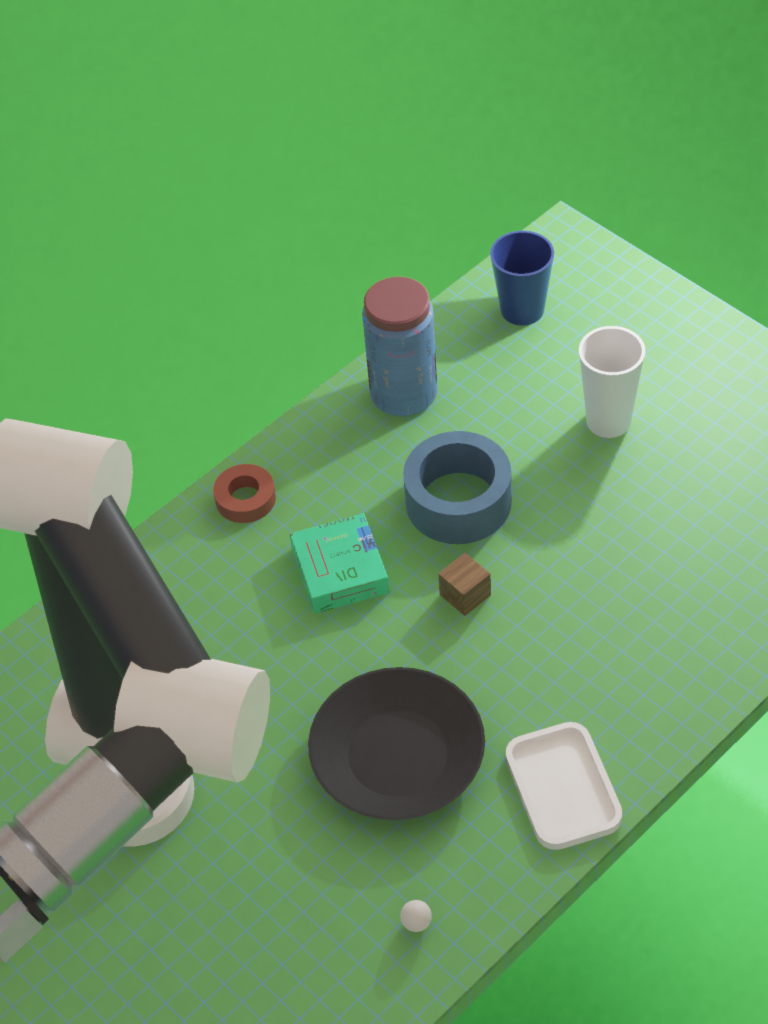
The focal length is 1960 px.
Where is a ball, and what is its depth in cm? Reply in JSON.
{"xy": [416, 915], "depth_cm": 169.1}
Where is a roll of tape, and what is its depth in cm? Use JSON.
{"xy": [451, 460], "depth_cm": 200.7}
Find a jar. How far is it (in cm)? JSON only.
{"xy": [400, 346], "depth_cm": 198.3}
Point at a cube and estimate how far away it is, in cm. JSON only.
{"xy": [464, 584], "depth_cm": 189.2}
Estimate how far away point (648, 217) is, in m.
3.159
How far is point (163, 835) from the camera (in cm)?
177.6
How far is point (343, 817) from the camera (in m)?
1.784
